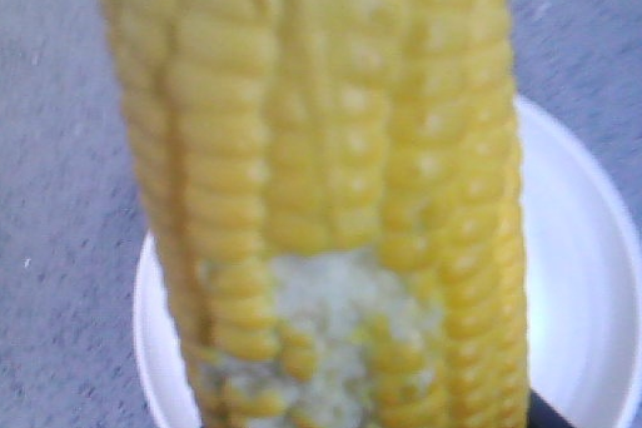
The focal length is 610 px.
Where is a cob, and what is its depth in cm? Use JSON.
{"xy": [343, 284], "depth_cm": 7.1}
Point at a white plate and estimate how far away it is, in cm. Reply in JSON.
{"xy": [592, 298], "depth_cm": 23.9}
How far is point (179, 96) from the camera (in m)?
0.064
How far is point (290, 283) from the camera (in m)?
0.071
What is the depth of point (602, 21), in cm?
26.8
